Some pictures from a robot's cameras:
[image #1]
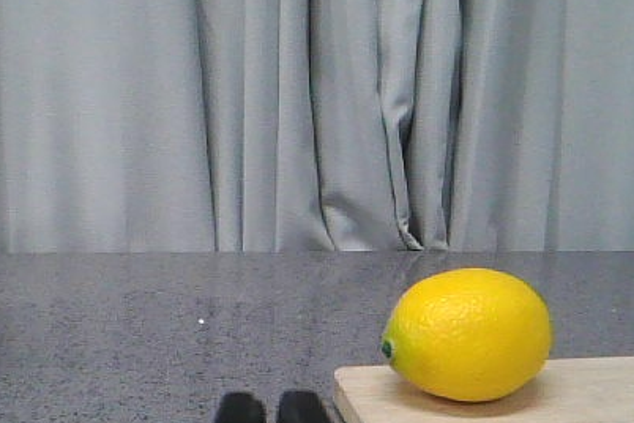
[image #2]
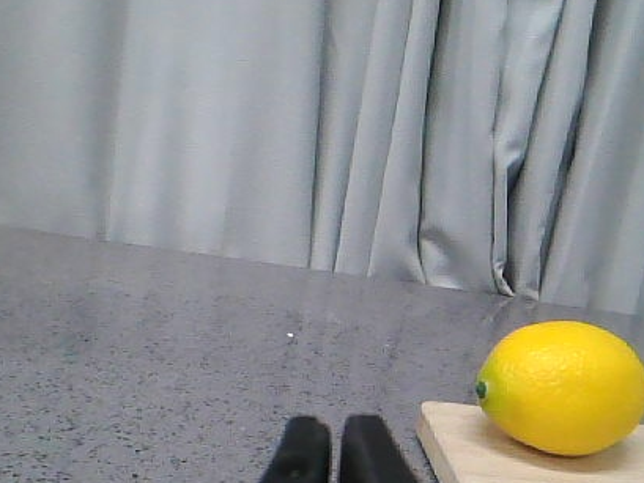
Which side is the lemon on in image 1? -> right
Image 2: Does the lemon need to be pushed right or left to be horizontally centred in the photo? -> left
